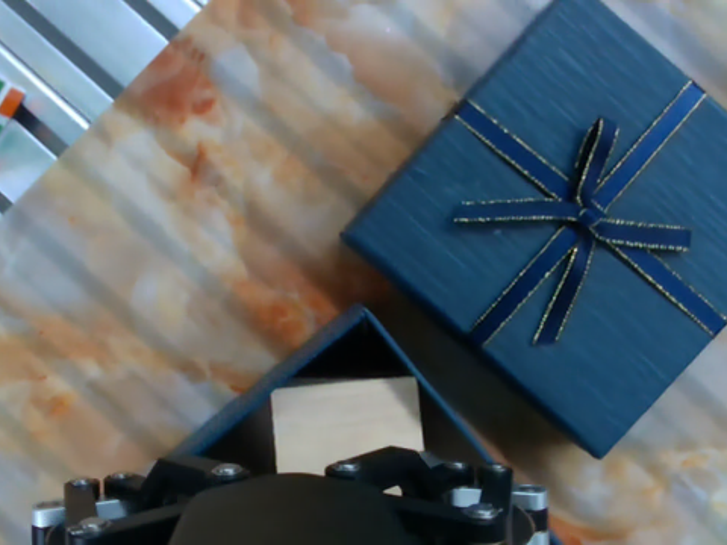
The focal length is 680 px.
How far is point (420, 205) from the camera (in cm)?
29.9
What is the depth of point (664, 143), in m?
0.295
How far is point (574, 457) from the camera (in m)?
0.333
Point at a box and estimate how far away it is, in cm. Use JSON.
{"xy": [580, 73], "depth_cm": 29.5}
